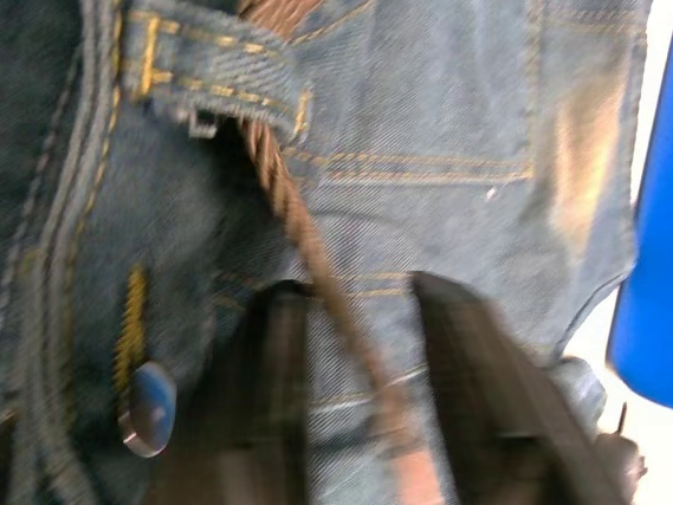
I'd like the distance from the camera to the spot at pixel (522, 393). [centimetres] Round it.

6 centimetres

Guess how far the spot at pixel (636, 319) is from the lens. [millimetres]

417 millimetres

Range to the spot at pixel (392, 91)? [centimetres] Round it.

14 centimetres

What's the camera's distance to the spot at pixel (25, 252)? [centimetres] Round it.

8 centimetres

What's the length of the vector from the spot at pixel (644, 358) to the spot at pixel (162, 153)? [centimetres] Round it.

46 centimetres

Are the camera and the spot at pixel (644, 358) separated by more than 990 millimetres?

no

